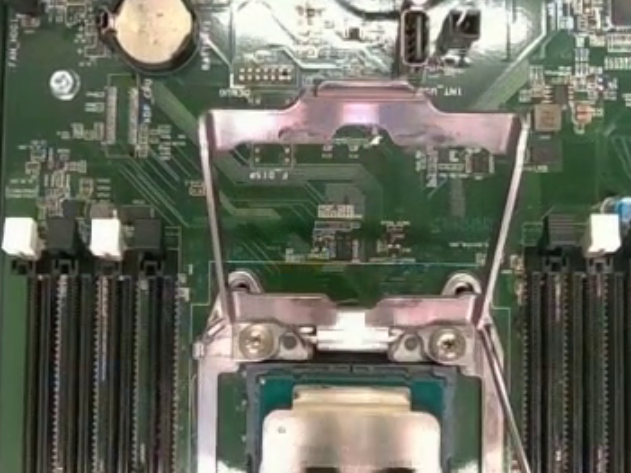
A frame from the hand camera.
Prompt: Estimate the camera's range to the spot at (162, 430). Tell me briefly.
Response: Relative to the camera, the spot at (162, 430) sits at a depth of 17.7 centimetres.

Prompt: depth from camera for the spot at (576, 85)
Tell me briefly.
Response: The spot at (576, 85) lies at roughly 18.1 centimetres from the camera.

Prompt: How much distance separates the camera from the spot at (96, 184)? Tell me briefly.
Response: The estimated depth of the spot at (96, 184) from the camera is 18.2 centimetres.

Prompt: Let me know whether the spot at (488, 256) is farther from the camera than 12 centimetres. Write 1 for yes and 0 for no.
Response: 1

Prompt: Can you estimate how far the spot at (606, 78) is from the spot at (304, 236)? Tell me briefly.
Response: The spot at (304, 236) and the spot at (606, 78) are 8.7 centimetres apart.

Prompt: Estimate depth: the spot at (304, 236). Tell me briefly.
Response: The spot at (304, 236) lies at roughly 18.0 centimetres from the camera.

